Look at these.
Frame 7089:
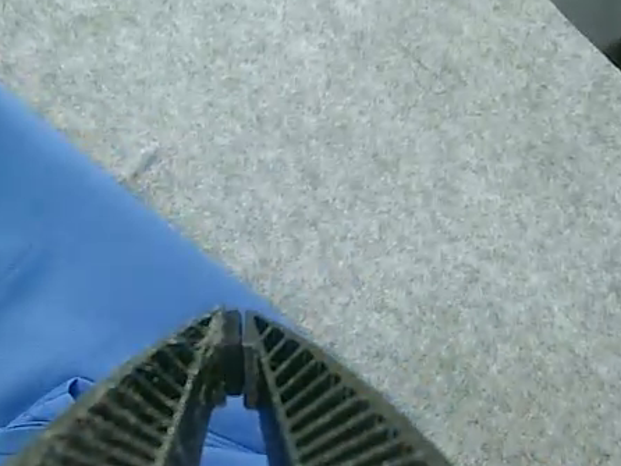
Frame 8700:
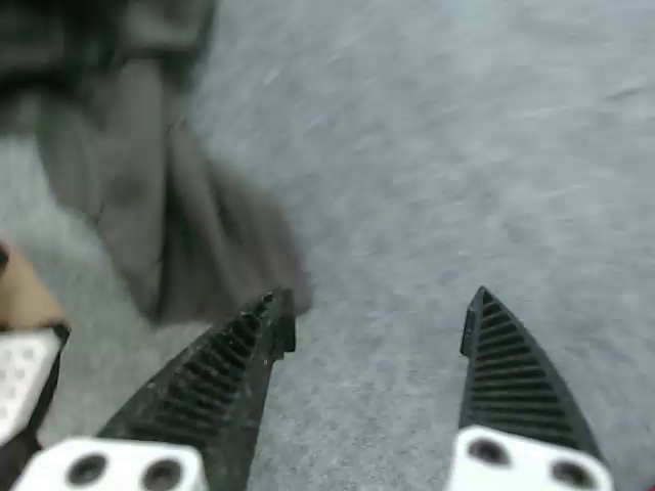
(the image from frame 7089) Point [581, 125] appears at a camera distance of 327 mm.
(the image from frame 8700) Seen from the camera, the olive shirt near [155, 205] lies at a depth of 233 mm.
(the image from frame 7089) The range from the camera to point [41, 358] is 237 mm.
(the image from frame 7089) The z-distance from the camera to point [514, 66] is 323 mm.
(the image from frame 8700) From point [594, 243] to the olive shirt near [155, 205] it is 225 mm.
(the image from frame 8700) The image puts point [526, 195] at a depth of 240 mm.
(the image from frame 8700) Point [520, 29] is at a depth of 237 mm.
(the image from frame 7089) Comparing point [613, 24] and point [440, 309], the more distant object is point [613, 24].
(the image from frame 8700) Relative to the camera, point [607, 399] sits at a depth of 246 mm.
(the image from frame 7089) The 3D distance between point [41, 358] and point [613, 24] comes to 1103 mm.
